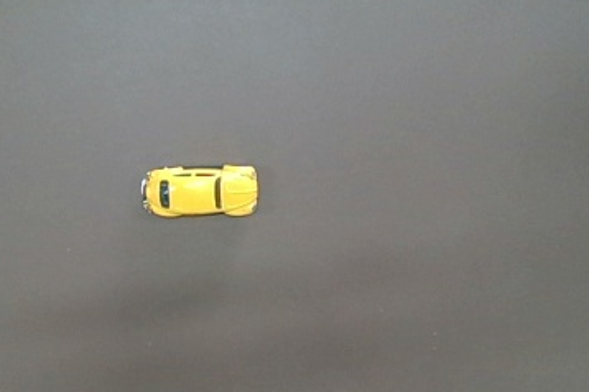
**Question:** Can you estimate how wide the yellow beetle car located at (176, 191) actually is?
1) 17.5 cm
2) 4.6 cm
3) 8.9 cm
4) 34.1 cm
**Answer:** 2

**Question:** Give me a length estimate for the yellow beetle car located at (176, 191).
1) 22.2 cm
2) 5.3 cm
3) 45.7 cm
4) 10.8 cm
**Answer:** 4

